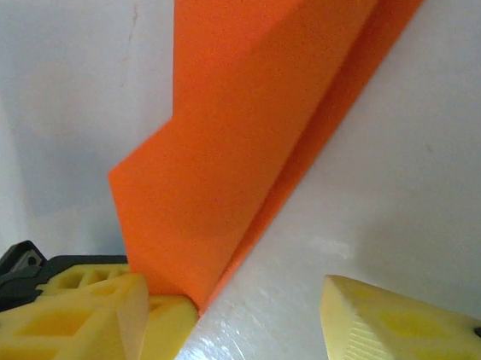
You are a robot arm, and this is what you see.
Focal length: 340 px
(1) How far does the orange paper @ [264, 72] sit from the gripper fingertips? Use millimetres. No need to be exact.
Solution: 62 millimetres.
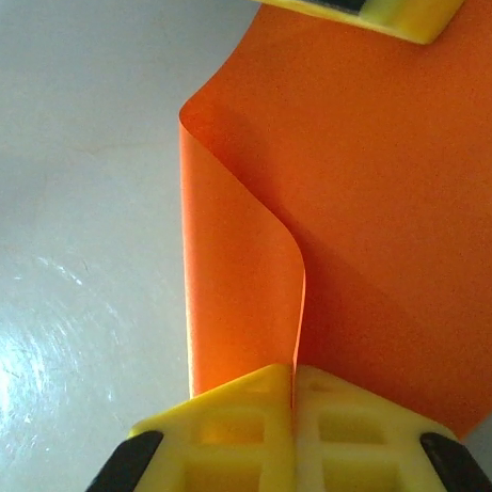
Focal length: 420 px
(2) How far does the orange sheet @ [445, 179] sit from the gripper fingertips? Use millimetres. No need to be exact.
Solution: 55 millimetres.
